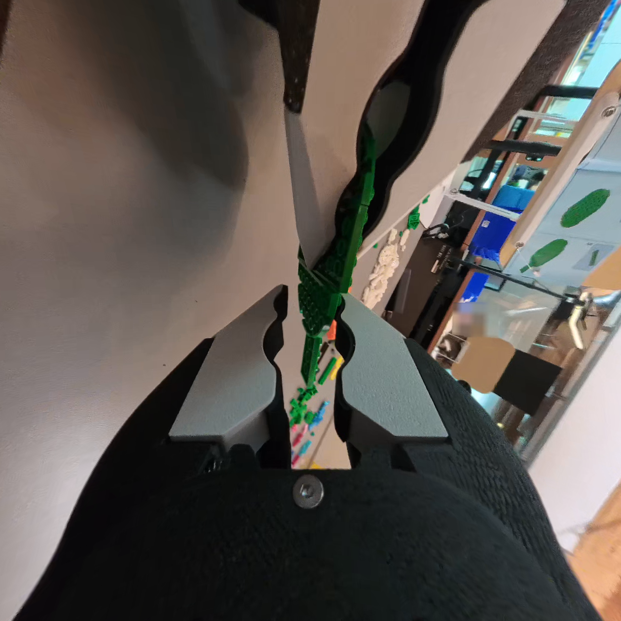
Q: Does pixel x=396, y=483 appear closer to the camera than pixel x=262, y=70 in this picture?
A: yes
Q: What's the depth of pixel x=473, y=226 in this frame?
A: about 1.592 m
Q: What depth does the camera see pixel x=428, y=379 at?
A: about 0.079 m
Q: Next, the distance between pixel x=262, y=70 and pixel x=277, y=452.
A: about 0.334 m
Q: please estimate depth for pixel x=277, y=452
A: about 0.305 m
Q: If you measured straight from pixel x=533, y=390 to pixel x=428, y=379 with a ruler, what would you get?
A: about 1.742 m
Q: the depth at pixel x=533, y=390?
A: about 1.351 m
